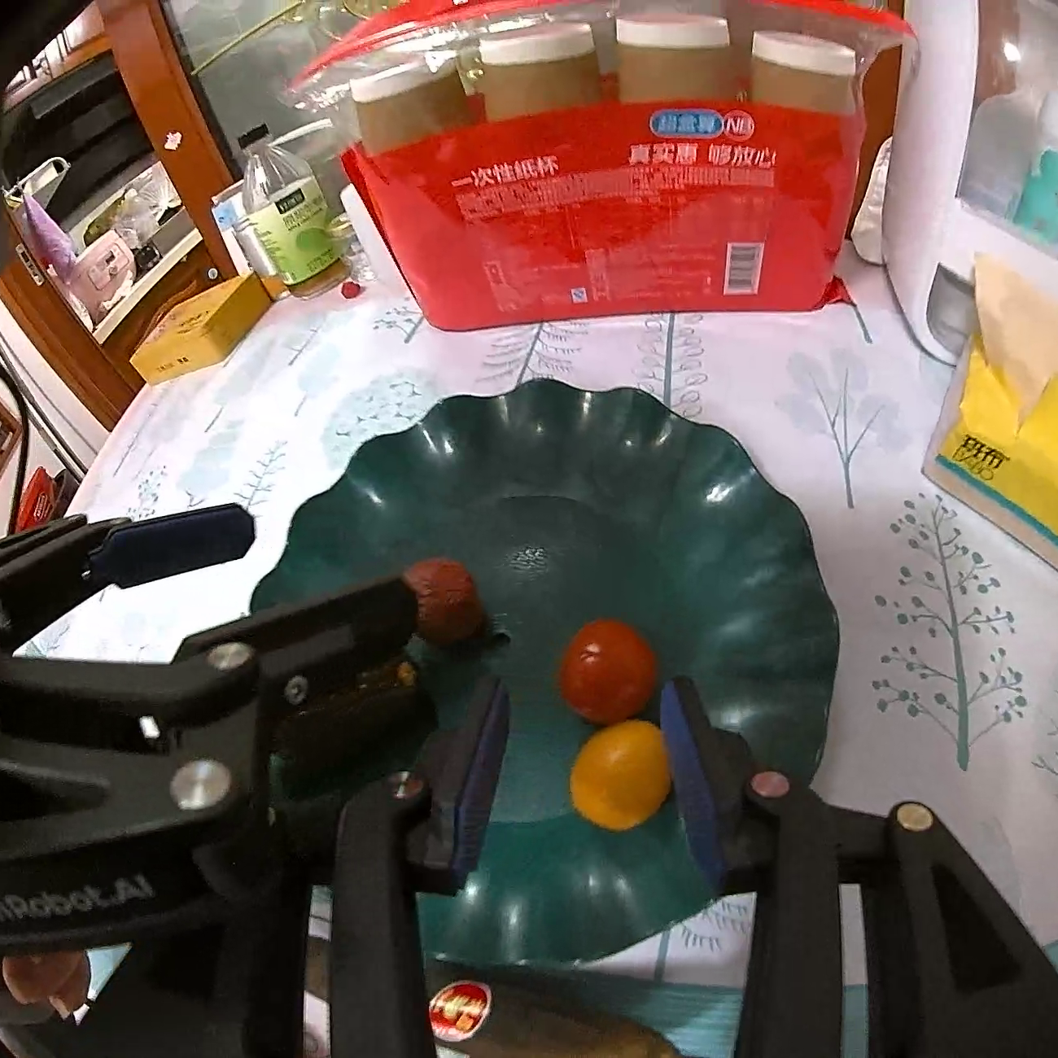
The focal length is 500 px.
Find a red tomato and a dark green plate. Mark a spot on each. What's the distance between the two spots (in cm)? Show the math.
Red tomato: pixel (611, 670), depth ~ 15.3 cm
Dark green plate: pixel (579, 509), depth ~ 21.3 cm
Difference across the image ~ 5.7 cm
Depth difference = 21.3 - 15.3 = 6.0 cm
Distance = sqrt(difference across the image**2 + depth difference**2) = sqrt(5.7**2 + 6.0**2) = 8.3 cm
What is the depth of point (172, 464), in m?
0.304
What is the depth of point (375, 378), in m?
0.296
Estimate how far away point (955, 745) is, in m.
0.147
